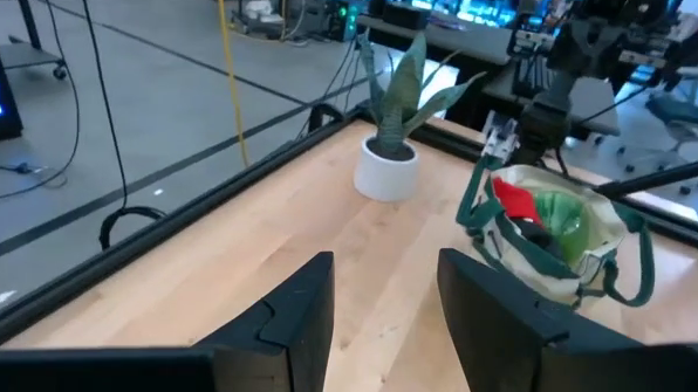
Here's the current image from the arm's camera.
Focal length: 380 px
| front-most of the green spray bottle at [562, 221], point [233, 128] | green spray bottle at [562, 221] |
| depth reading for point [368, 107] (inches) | 34.1 |
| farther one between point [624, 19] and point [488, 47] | point [488, 47] |
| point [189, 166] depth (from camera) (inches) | 80.2 |
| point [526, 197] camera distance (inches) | 16.9 |
